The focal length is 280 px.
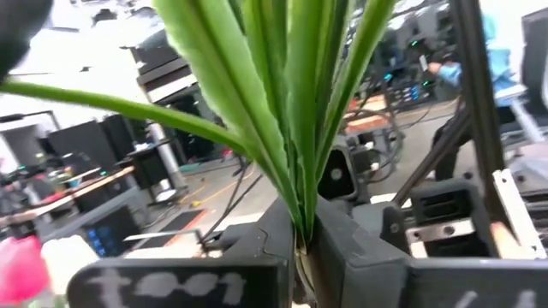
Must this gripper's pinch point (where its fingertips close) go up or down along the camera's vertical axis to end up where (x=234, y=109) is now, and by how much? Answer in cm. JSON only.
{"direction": "up", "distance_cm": 3.2}

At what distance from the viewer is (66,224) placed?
118.23 inches

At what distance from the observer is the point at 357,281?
2.09 inches

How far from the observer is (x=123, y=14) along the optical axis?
351.6cm

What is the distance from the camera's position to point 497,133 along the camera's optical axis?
0.48 metres

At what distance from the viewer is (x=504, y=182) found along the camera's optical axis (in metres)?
0.49

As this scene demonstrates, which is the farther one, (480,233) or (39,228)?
(39,228)

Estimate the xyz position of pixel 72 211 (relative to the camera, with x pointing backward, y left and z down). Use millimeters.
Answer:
(-3280, 2432, 660)

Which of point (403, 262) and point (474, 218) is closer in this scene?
point (403, 262)

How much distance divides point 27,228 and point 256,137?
4.00 meters

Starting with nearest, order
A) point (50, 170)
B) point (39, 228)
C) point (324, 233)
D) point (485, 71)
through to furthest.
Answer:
point (324, 233) → point (485, 71) → point (39, 228) → point (50, 170)

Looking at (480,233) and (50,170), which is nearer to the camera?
(480,233)

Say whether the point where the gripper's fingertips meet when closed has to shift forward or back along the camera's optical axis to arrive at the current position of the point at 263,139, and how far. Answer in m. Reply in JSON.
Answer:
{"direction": "back", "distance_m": 0.032}

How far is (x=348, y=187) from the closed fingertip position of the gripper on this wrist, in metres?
0.14

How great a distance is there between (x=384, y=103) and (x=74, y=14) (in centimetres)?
350.0

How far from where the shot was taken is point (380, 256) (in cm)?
5.9

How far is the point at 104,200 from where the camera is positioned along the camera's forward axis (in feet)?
11.56

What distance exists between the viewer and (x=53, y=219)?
3.10m

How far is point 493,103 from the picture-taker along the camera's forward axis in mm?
469

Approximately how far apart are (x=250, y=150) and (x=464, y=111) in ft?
1.79

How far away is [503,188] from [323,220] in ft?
1.85

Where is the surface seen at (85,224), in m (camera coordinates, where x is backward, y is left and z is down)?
(-3.044, 2.114, 0.755)

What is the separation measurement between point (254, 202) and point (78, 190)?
2065mm

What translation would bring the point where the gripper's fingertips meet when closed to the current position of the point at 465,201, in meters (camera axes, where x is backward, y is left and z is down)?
(-0.082, -0.122, 0.012)

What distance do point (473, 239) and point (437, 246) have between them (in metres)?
0.02

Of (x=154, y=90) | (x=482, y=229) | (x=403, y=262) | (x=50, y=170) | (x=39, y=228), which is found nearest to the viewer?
(x=403, y=262)

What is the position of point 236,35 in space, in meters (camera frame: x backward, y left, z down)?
(-0.069, 0.010, -0.030)
